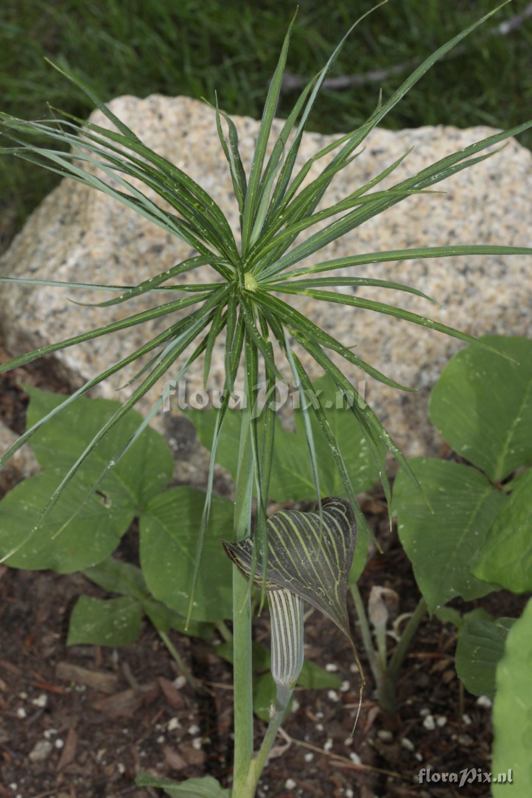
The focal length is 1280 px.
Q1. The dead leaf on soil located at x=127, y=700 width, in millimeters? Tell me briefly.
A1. Roughly 21 mm.

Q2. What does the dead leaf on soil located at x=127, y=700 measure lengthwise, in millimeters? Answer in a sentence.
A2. That's around 58 mm.

